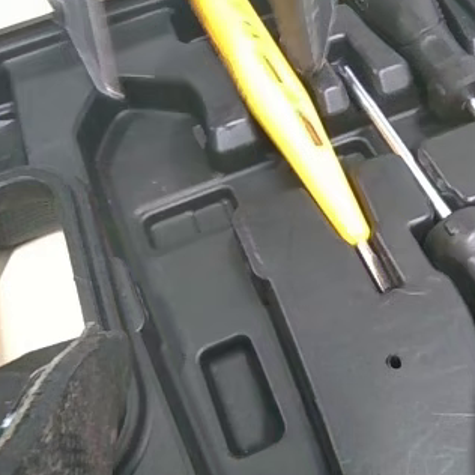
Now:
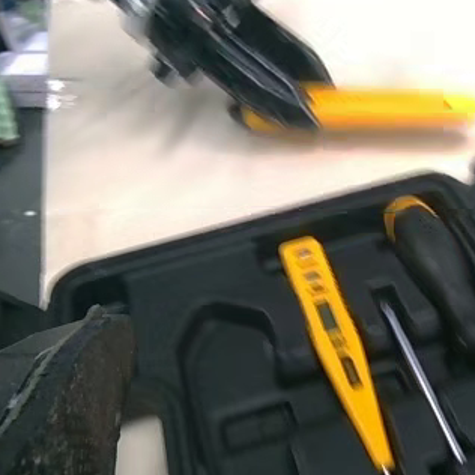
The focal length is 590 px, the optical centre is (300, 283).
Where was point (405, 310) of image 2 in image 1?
[365, 65]
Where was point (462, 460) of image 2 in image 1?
[452, 216]
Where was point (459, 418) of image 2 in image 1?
[445, 175]
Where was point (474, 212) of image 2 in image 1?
out of view
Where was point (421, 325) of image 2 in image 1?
[387, 80]
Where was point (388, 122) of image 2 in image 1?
out of view
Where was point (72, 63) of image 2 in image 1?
out of view
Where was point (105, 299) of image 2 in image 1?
out of view
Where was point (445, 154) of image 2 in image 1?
out of view
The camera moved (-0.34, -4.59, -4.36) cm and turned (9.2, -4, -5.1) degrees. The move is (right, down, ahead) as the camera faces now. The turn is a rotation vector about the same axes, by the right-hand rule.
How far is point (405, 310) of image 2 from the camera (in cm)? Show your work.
In image 1: (365, 65)
Lens distortion: small
Without the rotation = (365, 65) rotated by (-9.2, 4, 5.1) degrees = (418, 174)
Disparity in y = 174 - 310 = -136 px
Pixels from centre = 174 - 283 = -109 px
Depth = (focal length * move down - pixels from centre * move ahead) / disparity = (590 * (-4.59) - (-109) * (-4.36)) / (-136) = (-2708.1 - 475.24) / (-136) = -3183.34 / (-136) = 23.4 cm
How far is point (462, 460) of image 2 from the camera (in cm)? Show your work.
In image 1: (452, 216)
Lens distortion: small
Without the rotation = (452, 216) rotated by (-9.2, 4, 5.1) degrees = (497, 326)
Disparity in y = 326 - 460 = -134 px
Pixels from centre = 326 - 283 = 43 px
Depth = (focal length * move down - pixels from centre * move ahead) / disparity = (590 * (-4.59) - 43 * (-4.36)) / (-134) = (-2708.1 - (-187.48)) / (-134) = -2520.62 / (-134) = 18.8 cm
